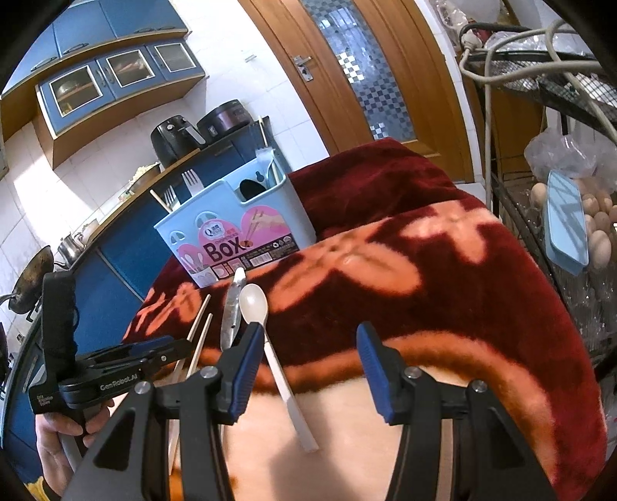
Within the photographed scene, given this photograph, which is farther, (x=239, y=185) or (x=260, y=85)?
(x=260, y=85)

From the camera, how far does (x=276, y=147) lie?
54.90 inches

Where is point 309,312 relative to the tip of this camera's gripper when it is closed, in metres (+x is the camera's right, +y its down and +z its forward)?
(-0.001, -0.001, 0.054)

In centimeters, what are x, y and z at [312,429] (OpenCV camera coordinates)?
(0.2, 9.2, 11.2)

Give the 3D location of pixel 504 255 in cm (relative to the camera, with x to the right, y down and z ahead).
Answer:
(14.3, -0.9, 12.9)

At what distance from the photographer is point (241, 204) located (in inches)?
9.32

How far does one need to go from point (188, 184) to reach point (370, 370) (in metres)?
0.317

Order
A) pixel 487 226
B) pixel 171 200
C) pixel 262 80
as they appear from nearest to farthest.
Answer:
1. pixel 487 226
2. pixel 171 200
3. pixel 262 80

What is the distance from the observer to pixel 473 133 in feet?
3.020

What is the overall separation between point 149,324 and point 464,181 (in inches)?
63.21

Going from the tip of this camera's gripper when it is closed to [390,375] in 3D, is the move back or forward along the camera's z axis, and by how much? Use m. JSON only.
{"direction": "back", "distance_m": 0.052}

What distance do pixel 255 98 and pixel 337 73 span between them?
541 mm

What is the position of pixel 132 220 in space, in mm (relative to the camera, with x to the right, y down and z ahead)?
(-598, -161, 626)

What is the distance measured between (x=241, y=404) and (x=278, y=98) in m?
1.549

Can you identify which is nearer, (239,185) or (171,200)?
(239,185)

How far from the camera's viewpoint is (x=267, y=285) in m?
0.237

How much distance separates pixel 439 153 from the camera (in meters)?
1.105

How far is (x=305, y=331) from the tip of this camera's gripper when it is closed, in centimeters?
4.4

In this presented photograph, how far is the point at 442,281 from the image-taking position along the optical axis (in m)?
0.145

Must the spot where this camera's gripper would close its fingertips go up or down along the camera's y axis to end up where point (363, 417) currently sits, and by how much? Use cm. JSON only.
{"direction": "down", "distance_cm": 4.4}

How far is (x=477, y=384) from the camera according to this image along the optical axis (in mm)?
64

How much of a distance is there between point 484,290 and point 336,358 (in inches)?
4.24

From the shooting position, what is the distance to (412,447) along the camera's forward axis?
45 mm

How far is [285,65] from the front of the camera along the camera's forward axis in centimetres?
98.4

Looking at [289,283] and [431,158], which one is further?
[431,158]

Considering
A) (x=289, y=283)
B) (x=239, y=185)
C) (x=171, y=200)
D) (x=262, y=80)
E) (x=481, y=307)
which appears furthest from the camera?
(x=262, y=80)

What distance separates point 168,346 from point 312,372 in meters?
0.143
